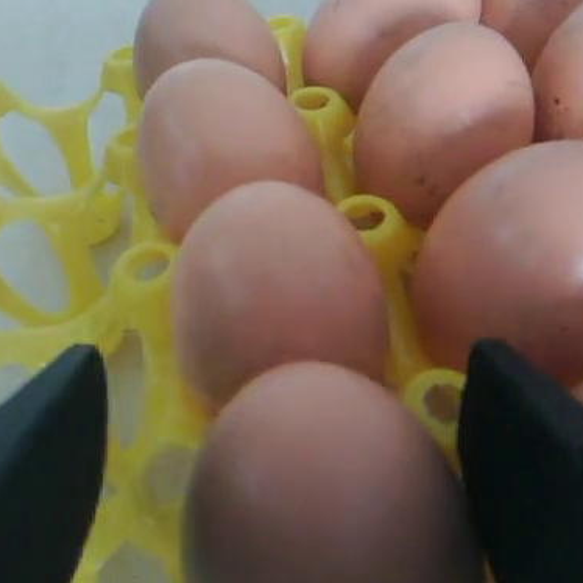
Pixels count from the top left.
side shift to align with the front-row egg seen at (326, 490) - Right 0.4 centimetres
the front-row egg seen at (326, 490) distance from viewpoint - 9.5 centimetres
